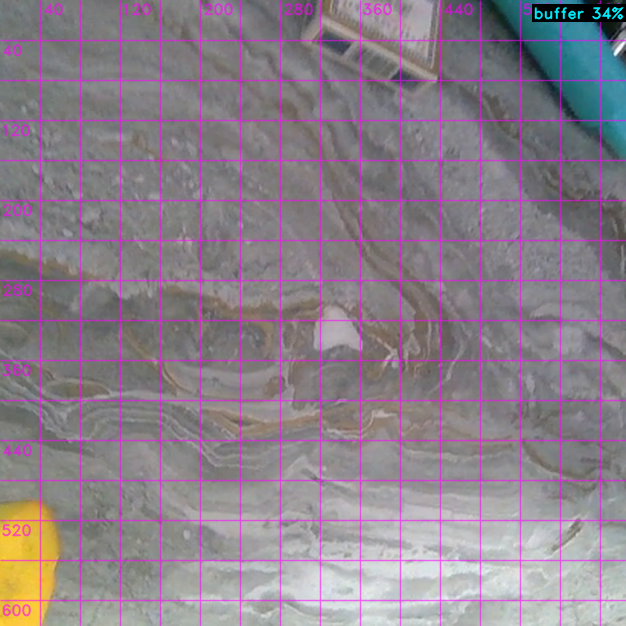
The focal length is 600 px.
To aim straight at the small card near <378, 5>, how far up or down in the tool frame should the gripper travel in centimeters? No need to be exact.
up: 8 centimeters

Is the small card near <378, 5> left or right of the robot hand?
right

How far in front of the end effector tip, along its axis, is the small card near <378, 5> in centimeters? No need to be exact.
~21 centimeters

